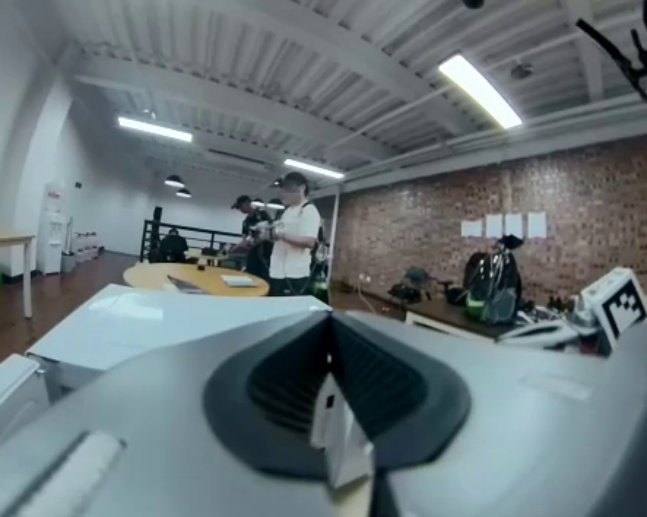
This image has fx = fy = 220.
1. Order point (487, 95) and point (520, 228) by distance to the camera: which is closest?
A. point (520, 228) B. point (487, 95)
B. point (487, 95)
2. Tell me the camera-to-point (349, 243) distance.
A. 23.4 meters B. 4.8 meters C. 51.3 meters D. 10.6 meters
B. 4.8 meters
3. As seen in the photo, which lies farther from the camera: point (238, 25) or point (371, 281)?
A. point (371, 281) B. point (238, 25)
A. point (371, 281)
